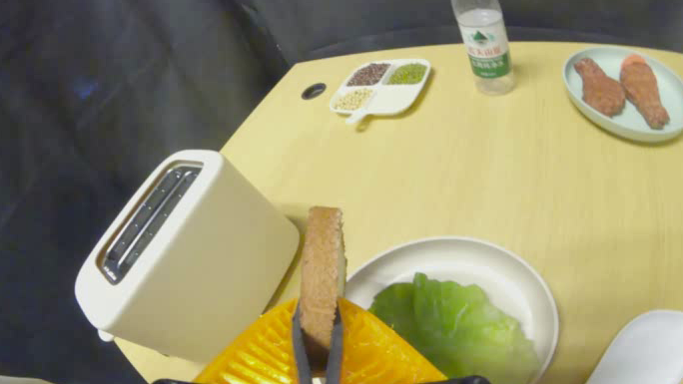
what depth is the spot at (309, 136) at
Report lengths in centimeters. Digits only.
52.1

Depth of the spot at (58, 75) from the viewer (centimeters)? Digits only.
48.7

Say the depth of the spot at (449, 360). Report lengths in centimeters. Digits only.
21.5

Range to the spot at (88, 178) (centimeters)? Digits only.
61.5

is the spot at (123, 32) closer than 30 cm to the camera
Return a boolean.
False

